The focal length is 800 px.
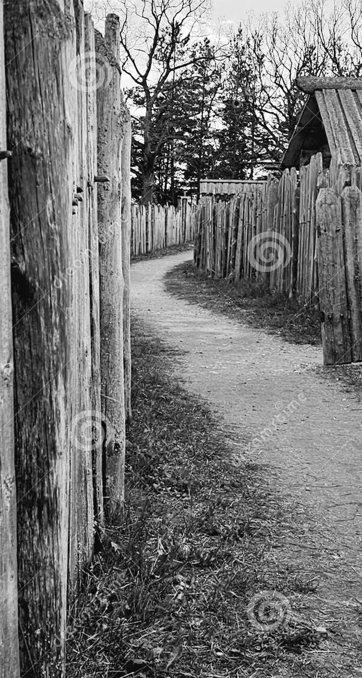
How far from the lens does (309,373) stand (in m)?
7.63

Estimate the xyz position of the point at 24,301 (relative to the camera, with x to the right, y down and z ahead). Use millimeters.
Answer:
(-398, -95, 2023)

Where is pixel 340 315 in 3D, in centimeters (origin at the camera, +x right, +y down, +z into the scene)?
(153, -22, 762)

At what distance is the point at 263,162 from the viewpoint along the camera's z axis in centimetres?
4636

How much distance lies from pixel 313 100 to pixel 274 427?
11214 millimetres

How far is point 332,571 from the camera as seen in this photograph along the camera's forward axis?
3.44 meters

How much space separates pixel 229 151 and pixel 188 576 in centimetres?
4638

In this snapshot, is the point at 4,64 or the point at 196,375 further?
the point at 196,375

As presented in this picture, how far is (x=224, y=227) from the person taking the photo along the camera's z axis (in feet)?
58.1

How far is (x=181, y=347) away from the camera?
29.9 feet

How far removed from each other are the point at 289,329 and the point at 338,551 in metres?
6.90

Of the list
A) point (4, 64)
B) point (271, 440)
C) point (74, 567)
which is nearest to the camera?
point (4, 64)

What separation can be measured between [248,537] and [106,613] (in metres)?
1.07

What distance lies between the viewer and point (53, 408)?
6.86 feet

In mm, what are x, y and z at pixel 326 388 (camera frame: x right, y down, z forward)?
(1266, 435, 6932)

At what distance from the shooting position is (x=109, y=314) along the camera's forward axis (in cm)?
372

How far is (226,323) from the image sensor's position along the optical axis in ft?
37.0

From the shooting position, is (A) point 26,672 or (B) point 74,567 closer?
(A) point 26,672

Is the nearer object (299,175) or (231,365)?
(231,365)

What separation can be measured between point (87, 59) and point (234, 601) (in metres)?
2.29

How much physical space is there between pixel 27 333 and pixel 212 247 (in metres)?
17.1

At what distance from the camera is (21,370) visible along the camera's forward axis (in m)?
2.05

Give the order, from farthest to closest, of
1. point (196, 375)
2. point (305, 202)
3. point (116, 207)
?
point (305, 202) > point (196, 375) > point (116, 207)
